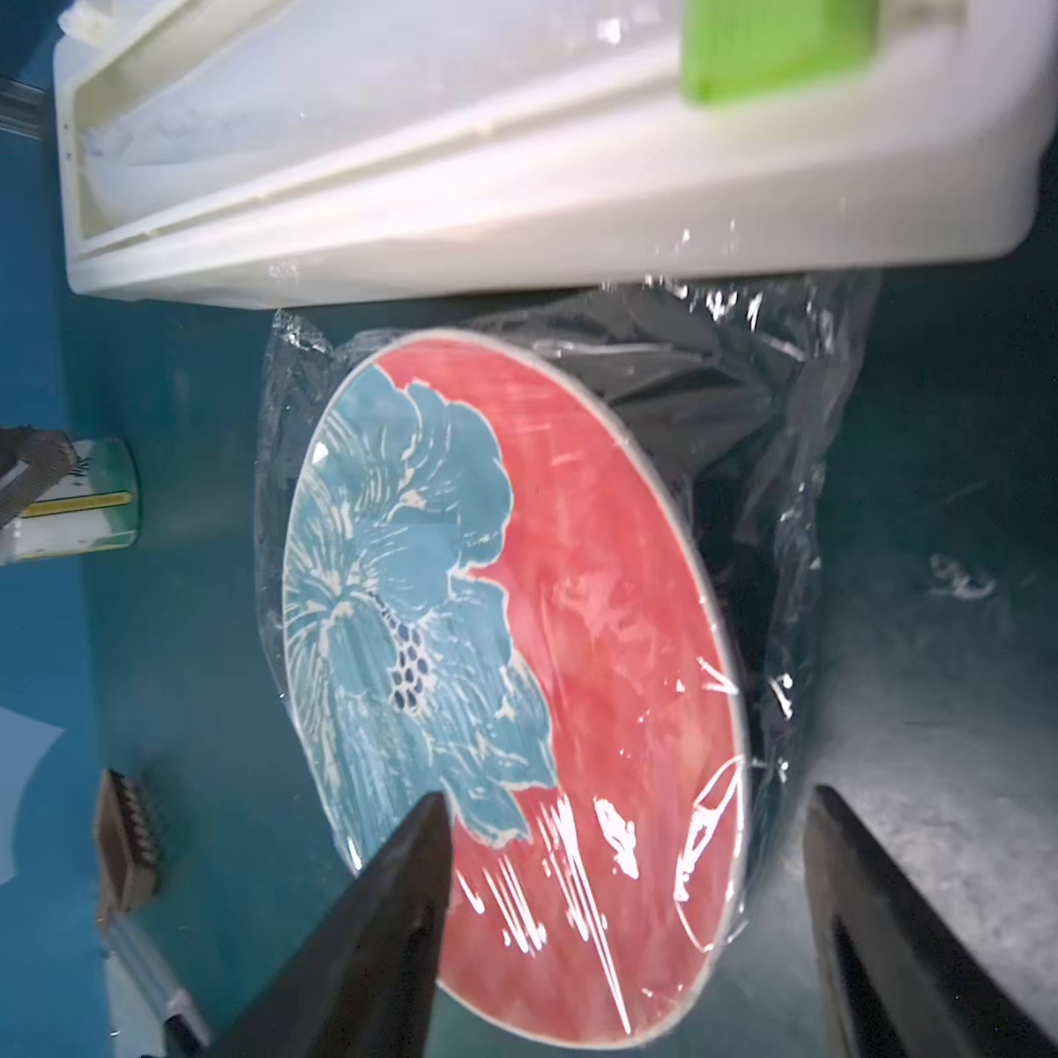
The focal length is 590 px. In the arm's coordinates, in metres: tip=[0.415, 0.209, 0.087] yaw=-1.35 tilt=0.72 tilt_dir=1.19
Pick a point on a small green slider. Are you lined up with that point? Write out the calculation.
Small green slider: pixel (757, 46)
Where the gripper would land if it went straight down: (740, 736)
Error right in the image ≈ 0.023 m
Error up in the image ≈ 0.103 m
Image right, in the arm's axes = (cos(yaw), sin(yaw)) = (cos(-1.35), sin(-1.35)) = (0.219, -0.976)
Image up, in the arm's axes = (-sin(yaw), cos(yaw)) = (0.976, 0.219)
Move = error right × image right + error up × image up = 0.023 × (0.219, -0.976) + 0.103 × (0.976, 0.219) = (0.106, 0.000) m
Goal = tip + move = (0.415, 0.209) + (0.106, 0.000) = (0.521, 0.209) m
Distance to move = √(0.106² + 0.000²) = 0.106 m
Lined up (within 0.02 m)? 0.106 ≥ 0.02, so no
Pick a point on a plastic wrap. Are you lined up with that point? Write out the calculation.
Plastic wrap: pixel (540, 589)
Where the gripper would land if it went straight down: (740, 736)
Error right in the image ≈ -0.067 m
Error up in the image ≈ 0.022 m
Image right, in the arm's axes = (cos(yaw), sin(yaw)) = (cos(-1.35), sin(-1.35)) = (0.219, -0.976)
Image up, in the arm's axes = (-sin(yaw), cos(yaw)) = (0.976, 0.219)
Move = error right × image right + error up × image up = -0.067 × (0.219, -0.976) + 0.022 × (0.976, 0.219) = (0.007, 0.070) m
Goal = tip + move = (0.415, 0.209) + (0.007, 0.070) = (0.422, 0.279) m
Distance to move = √(0.007² + 0.070²) = 0.070 m
Lined up (within 0.02 m)? 0.070 ≥ 0.02, so no
